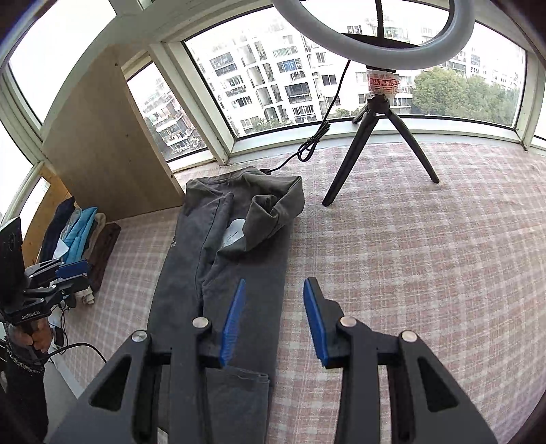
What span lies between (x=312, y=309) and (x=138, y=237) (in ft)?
1.594

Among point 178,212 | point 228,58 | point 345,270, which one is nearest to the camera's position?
point 345,270

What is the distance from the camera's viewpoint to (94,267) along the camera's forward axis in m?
0.391

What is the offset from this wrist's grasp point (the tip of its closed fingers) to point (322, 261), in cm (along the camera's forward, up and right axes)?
(13.0, -0.6, 6.2)

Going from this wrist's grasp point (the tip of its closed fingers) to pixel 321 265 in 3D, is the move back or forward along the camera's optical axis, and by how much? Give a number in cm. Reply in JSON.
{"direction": "forward", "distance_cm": 12.8}

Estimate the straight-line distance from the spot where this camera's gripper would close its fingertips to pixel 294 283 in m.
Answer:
0.135

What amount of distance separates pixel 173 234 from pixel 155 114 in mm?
302

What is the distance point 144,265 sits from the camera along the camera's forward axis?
37.8 centimetres

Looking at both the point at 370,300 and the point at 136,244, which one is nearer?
the point at 370,300

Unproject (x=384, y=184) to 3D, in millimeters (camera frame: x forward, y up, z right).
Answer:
(280, 66, 168)

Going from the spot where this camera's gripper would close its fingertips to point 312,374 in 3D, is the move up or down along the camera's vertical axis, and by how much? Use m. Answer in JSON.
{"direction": "down", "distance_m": 0.127}

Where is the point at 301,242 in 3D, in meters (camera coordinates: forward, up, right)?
(0.284, -0.019, 0.039)

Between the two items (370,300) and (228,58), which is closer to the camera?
(370,300)

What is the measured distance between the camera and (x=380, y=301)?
201 millimetres

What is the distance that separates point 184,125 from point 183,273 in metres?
0.354

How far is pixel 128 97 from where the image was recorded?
25.2 cm

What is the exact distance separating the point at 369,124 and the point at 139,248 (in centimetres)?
50.3

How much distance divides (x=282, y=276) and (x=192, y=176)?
0.352 meters

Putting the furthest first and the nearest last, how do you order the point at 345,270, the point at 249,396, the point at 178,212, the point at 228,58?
the point at 178,212 > the point at 228,58 > the point at 345,270 > the point at 249,396

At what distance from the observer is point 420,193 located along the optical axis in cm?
25.0

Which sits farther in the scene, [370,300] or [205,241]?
[205,241]

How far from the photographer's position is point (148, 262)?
1.236ft

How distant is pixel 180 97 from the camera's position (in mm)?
325

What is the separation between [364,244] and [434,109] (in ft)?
1.262

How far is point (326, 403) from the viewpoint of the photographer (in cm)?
16.8

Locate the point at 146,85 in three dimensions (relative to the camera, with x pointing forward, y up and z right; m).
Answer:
(0.325, 0.319, -0.283)

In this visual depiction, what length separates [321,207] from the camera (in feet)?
0.989
